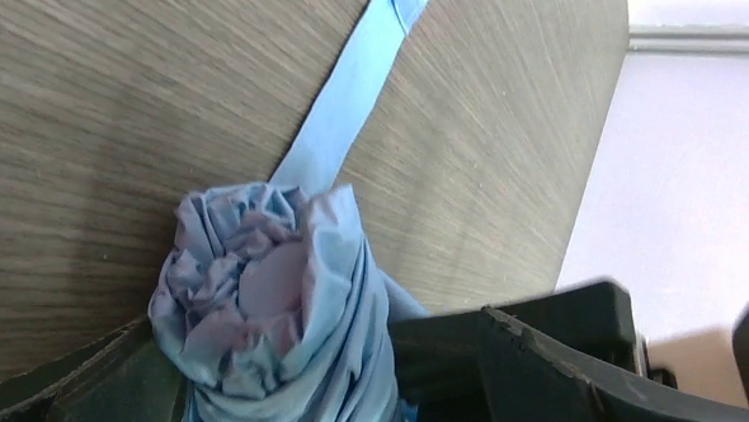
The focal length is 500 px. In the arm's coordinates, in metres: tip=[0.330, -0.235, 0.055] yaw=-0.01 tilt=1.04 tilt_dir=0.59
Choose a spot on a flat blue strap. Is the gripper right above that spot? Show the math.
Flat blue strap: at (356, 90)
Where the gripper would land: (231, 283)
Gap right in the image ≈ 0.069 m
Gap up in the image ≈ 0.061 m
Image right, in the arm's axes = (cos(yaw), sin(yaw)) = (cos(-0.01), sin(-0.01)) = (1.000, -0.010)
Image up, in the arm's axes = (-sin(yaw), cos(yaw)) = (0.010, 1.000)
Move = gap right × image right + gap up × image up = 0.069 × (1.000, -0.010) + 0.061 × (0.010, 1.000) = (0.070, 0.060) m
New position = tip + move = (0.330, -0.235) + (0.070, 0.060) = (0.400, -0.175) m
Distance to move = √(0.070² + 0.060²) = 0.092 m
Lined up (within 0.02 m)? 0.092 ≥ 0.02, so no
